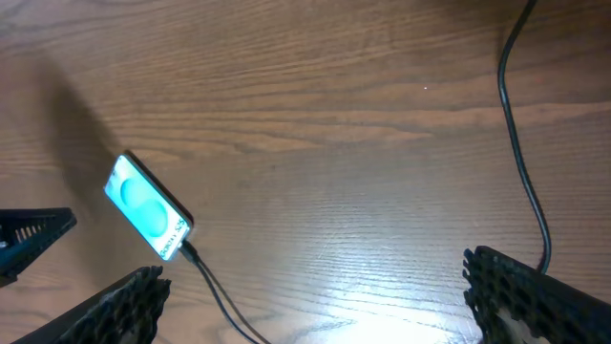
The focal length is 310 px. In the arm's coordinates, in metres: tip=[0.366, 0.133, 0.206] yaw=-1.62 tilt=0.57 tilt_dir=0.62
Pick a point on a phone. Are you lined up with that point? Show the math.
Phone: pixel (158, 215)
Where the gripper would land: (387, 209)
Offset right in the picture ≈ -0.278 m
Offset up in the picture ≈ -0.021 m
Picture right, in the arm's axes = (cos(yaw), sin(yaw)) = (cos(-1.62), sin(-1.62)) = (-0.049, -0.999)
Picture up, in the arm's axes = (-sin(yaw), cos(yaw)) = (0.999, -0.049)
Move = offset right * picture right + offset up * picture up = -0.278 * (-0.049, -0.999) + (-0.021) * (0.999, -0.049) = (-0.007, 0.279) m
Target = tip + move = (0.366, 0.133) + (-0.007, 0.279) = (0.359, 0.412) m
Length of the move = sqrt((-0.007)^2 + 0.279^2) = 0.279 m
Lined up (within 0.02 m)? 0.279 >= 0.02, so no
